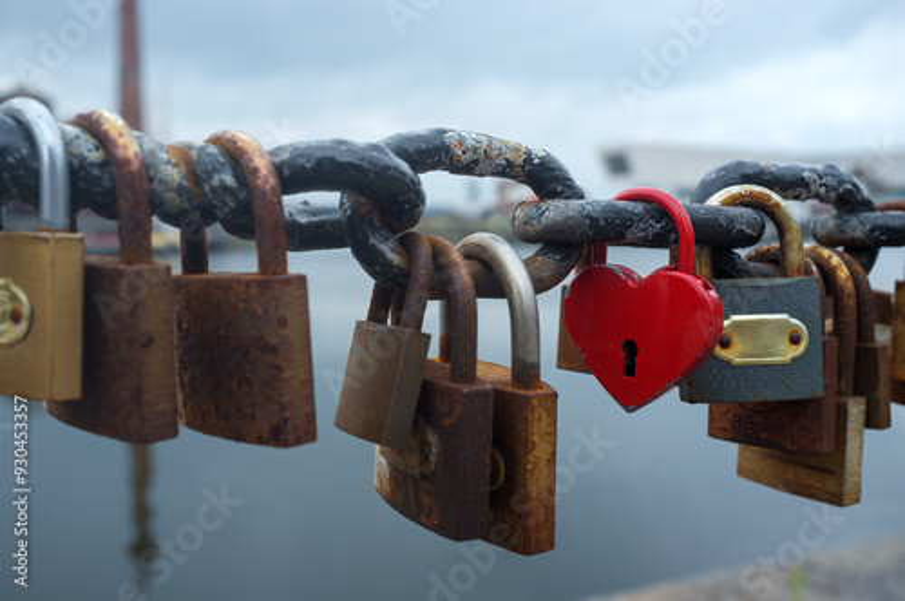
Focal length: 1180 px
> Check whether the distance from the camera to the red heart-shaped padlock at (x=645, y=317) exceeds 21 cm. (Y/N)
Y
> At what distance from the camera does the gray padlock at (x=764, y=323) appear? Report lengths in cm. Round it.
Approx. 36 cm
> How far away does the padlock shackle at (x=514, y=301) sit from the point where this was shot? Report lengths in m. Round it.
Approx. 0.33 m
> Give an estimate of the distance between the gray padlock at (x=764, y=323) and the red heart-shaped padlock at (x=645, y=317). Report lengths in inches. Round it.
Approx. 2 in
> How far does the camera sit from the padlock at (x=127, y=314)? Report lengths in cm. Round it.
Approx. 27 cm
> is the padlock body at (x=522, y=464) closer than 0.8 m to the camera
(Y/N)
Y
